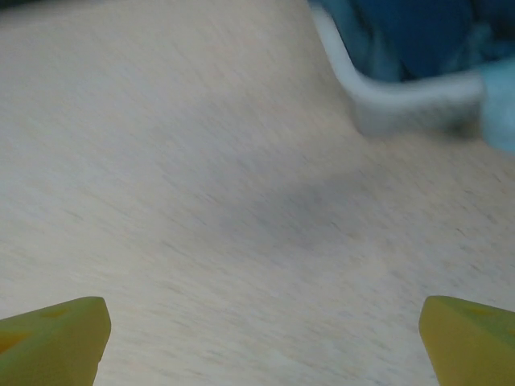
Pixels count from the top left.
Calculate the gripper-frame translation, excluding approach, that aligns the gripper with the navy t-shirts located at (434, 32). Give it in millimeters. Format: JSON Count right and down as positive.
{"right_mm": 125, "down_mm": -79}
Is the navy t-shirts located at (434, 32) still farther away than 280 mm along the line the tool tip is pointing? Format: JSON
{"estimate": false}
